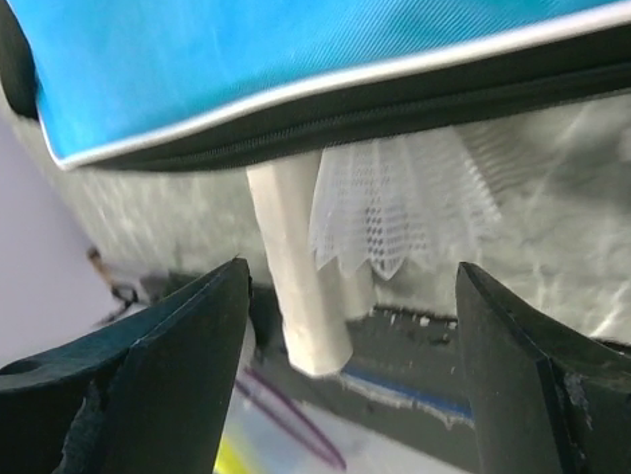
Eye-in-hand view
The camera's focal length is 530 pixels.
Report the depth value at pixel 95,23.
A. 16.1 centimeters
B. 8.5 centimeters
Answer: A. 16.1 centimeters
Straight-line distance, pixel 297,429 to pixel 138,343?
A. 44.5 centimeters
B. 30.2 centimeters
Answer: A. 44.5 centimeters
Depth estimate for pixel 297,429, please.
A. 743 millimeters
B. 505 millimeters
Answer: B. 505 millimeters
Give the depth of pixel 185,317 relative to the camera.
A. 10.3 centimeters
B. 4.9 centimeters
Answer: A. 10.3 centimeters
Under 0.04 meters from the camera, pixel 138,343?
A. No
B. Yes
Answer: A. No
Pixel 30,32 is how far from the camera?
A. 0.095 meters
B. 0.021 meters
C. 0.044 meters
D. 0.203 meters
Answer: D. 0.203 meters
